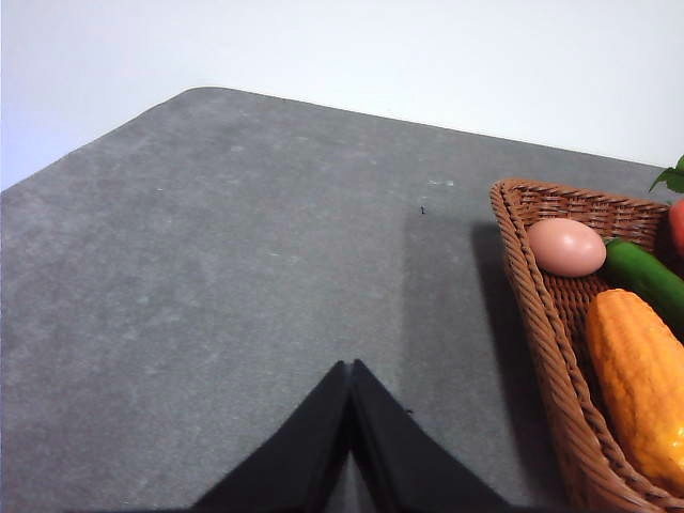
**is the egg at (568, 247) nearer to camera compared to the basket at (540, 310)**
No

**Quick one: the green vegetable at (649, 279) or the corn at (644, 381), which is farther out from the camera?**
green vegetable

**whats closer to the camera the spot at (610, 234) or the spot at (426, 211)**
spot at (610, 234)

**Going by depth from the camera, is the spot at (108, 244) the nearer one relative to the spot at (212, 47)?**
Yes

